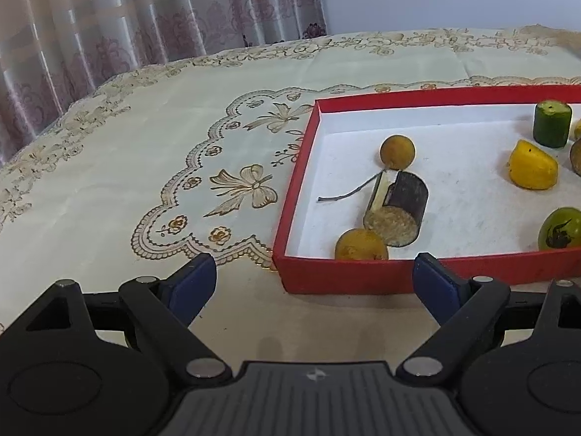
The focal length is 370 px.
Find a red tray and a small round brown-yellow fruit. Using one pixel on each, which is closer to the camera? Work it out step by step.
Red tray: at (303, 274), depth ≈ 19.1 cm
Small round brown-yellow fruit: at (396, 152), depth ≈ 27.0 cm
Comparison: 19.1 < 27.0
Answer: red tray
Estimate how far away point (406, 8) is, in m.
1.171
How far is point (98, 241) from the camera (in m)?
0.270
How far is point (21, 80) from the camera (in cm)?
61.7
